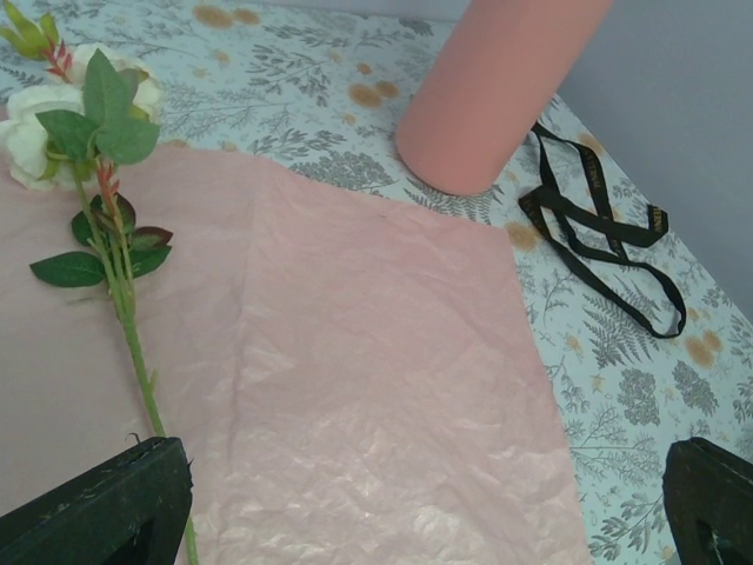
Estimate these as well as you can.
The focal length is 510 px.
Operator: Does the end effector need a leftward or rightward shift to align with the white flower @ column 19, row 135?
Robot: Left.
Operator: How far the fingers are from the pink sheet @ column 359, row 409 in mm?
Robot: 281 millimetres.
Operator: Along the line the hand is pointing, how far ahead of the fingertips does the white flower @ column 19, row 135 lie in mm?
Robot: 263 millimetres.
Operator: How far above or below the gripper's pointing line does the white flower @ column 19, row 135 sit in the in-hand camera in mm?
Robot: 18 millimetres up.
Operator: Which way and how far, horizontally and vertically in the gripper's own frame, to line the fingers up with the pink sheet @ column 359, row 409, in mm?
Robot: 48 millimetres left, then 167 millimetres down.
